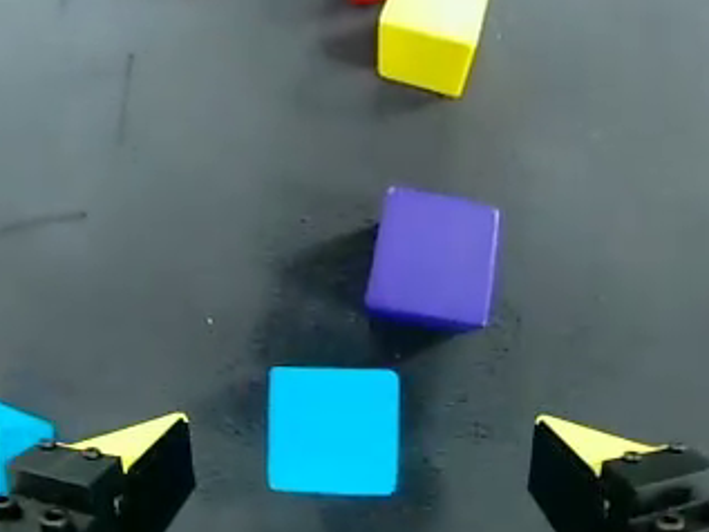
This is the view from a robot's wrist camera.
- What's the range from the camera to the blue cube at (329, 414) (cm)? Round it.
- approximately 10 centimeters
- Measure the width of the purple cube at (435, 262) from the image. (in cm) Round it.
- approximately 3 centimeters
- Camera-to-yellow cube at (430, 27) range (cm)? Round it.
- approximately 13 centimeters
- If you stretched a string from the blue cube at (329, 414) straight to the purple cube at (435, 262), how long would it be (cm)? Round it.
- approximately 4 centimeters
